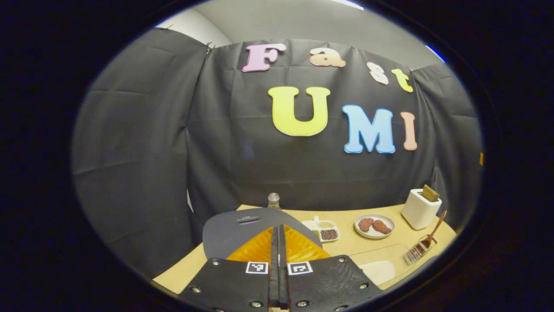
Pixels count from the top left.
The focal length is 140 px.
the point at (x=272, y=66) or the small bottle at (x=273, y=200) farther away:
point at (x=272, y=66)
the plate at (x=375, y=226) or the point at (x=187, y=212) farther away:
point at (x=187, y=212)
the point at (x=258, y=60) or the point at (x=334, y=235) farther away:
point at (x=258, y=60)
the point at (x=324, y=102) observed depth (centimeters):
67
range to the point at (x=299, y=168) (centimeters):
71
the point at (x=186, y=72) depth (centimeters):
64
